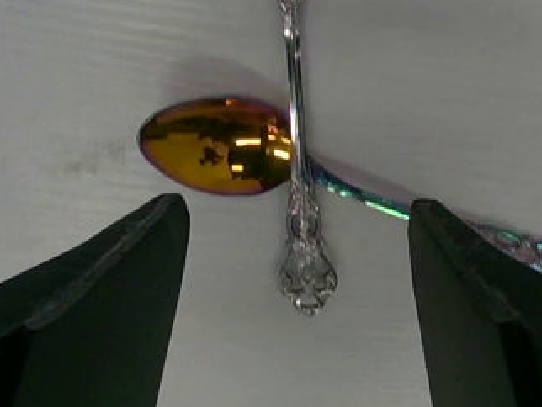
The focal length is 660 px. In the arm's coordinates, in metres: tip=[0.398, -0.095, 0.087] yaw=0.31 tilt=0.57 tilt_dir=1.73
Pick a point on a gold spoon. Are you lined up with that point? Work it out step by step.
Gold spoon: at (219, 143)
Going straight down, the gripper lands at: (287, 134)
Error right in the image ≈ -0.021 m
Error up in the image ≈ 0.000 m
Image right, in the arm's axes = (cos(yaw), sin(yaw)) = (cos(0.31), sin(0.31)) = (0.952, 0.305)
Image up, in the arm's axes = (-sin(yaw), cos(yaw)) = (-0.305, 0.952)
Move = error right * image right + error up * image up = -0.021 * (0.952, 0.305) + 0.000 * (-0.305, 0.952) = (-0.020, -0.006) m
Target = tip + move = (0.398, -0.095) + (-0.020, -0.006) = (0.378, -0.101) m
Length of the move = sqrt((-0.020)^2 + (-0.006)^2) = 0.021 m
Lined up (within 0.02 m)? 0.021 >= 0.02, so no
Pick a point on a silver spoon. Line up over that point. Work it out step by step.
Silver spoon: at (292, 42)
Going straight down, the gripper lands at: (287, 134)
Error right in the image ≈ 0.002 m
Error up in the image ≈ 0.028 m
Image right, in the arm's axes = (cos(yaw), sin(yaw)) = (cos(0.31), sin(0.31)) = (0.952, 0.305)
Image up, in the arm's axes = (-sin(yaw), cos(yaw)) = (-0.305, 0.952)
Move = error right * image right + error up * image up = 0.002 * (0.952, 0.305) + 0.028 * (-0.305, 0.952) = (-0.007, 0.027) m
Target = tip + move = (0.398, -0.095) + (-0.007, 0.027) = (0.391, -0.068) m
Length of the move = sqrt((-0.007)^2 + 0.027^2) = 0.028 m
Lined up already (within 0.02 m)? 0.028 >= 0.02, so no
